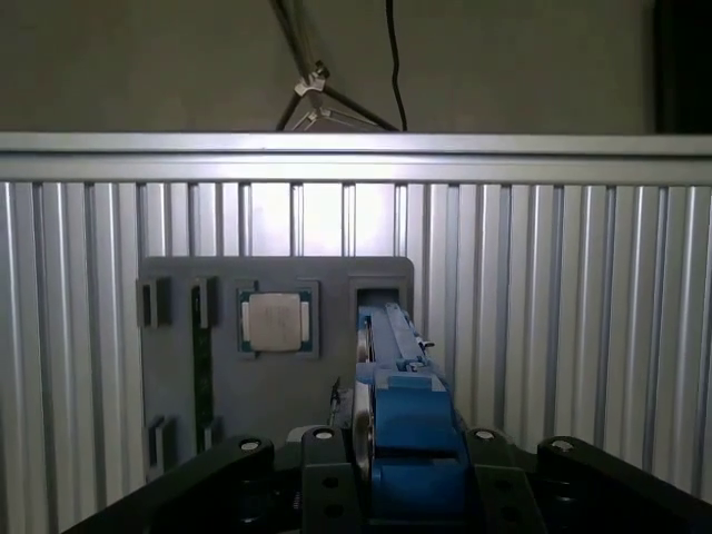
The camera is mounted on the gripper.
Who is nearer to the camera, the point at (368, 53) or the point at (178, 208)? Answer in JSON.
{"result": "point at (178, 208)"}
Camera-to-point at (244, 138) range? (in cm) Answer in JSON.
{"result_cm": 33.3}
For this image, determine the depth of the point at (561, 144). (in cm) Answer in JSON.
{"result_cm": 33.1}
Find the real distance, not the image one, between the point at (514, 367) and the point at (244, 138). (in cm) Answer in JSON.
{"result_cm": 27.2}
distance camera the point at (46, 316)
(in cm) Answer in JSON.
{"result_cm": 34.6}
